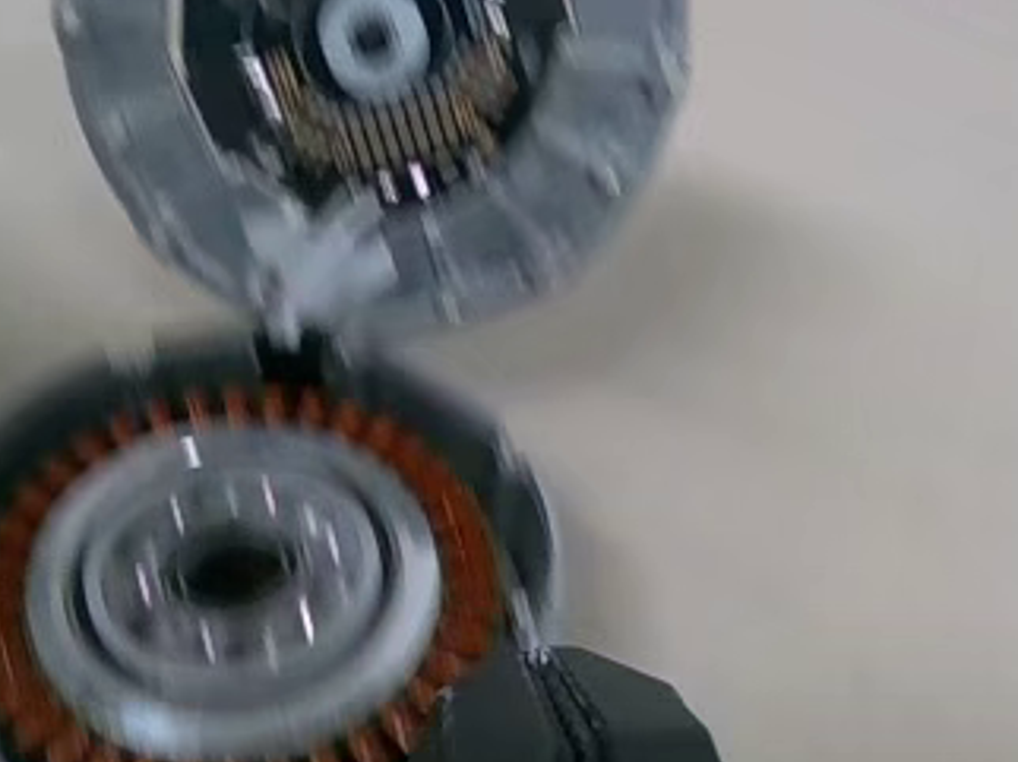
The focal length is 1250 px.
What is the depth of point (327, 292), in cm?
20.1
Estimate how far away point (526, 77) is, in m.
0.191
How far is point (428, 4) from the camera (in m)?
0.187
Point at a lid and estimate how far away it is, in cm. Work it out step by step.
Pixel: (374, 26)
Edge pixels: (67, 66), (684, 66)
Span in pixels = 684 − 67 = 617 px
True span ≈ 9.2 cm
Distance from the camera = focal length × true span ÷ span in pixels = 1250 × 9.2 ÷ 617 = 18.6 cm
